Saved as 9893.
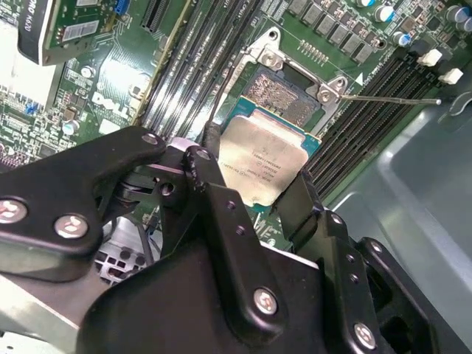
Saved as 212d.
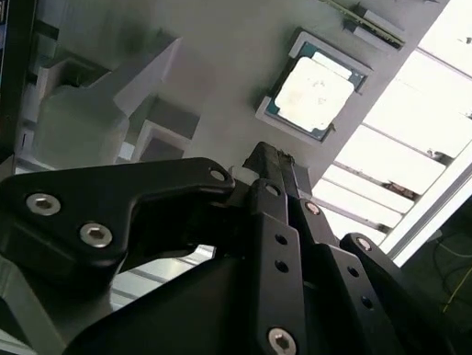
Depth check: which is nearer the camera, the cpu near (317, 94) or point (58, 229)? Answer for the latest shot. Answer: Of the two, the cpu near (317, 94) and point (58, 229), the one nearest the camera is point (58, 229).
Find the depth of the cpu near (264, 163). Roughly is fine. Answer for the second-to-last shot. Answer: The cpu near (264, 163) lies at roughly 0.14 m from the camera.
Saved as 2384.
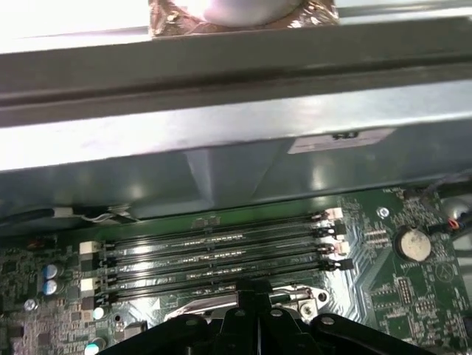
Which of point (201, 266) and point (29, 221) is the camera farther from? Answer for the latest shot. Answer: Out of point (201, 266) and point (29, 221), the one further from the camera is point (201, 266).
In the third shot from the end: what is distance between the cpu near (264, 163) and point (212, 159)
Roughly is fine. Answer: The 3D distance between the cpu near (264, 163) and point (212, 159) comes to 0.04 m.
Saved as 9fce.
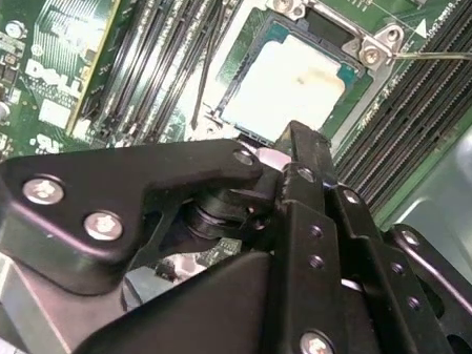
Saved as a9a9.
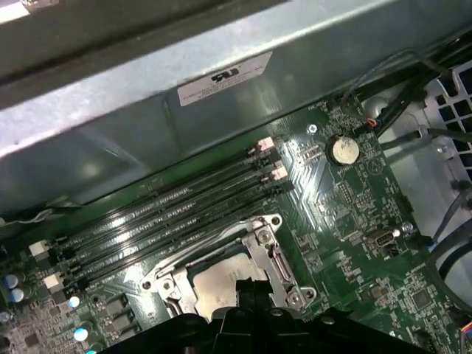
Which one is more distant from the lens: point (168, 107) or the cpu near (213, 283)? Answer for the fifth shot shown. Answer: Checking point (168, 107) against the cpu near (213, 283), the farther from the camera turns out to be the cpu near (213, 283).
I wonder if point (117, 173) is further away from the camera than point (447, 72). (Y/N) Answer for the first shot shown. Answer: N
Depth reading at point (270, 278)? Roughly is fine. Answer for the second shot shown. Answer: The depth at point (270, 278) is 0.08 m.
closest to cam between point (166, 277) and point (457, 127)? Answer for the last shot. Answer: Out of point (166, 277) and point (457, 127), closest to the camera is point (166, 277).
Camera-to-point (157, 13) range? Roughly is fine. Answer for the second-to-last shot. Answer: The distance between the lens and point (157, 13) is 0.19 m.
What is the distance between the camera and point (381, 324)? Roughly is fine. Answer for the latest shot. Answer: From where the picture was taken, point (381, 324) is about 0.21 m away.
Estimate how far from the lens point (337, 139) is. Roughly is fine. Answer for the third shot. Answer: The camera is separated from point (337, 139) by 0.09 m.
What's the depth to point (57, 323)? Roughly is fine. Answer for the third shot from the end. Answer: The depth of point (57, 323) is 0.18 m.
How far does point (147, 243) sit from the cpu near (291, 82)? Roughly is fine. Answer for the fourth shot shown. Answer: Going straight from the cpu near (291, 82) to point (147, 243) covers 0.12 m.
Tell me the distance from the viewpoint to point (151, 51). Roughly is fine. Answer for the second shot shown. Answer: Point (151, 51) appears at a camera distance of 0.21 m.
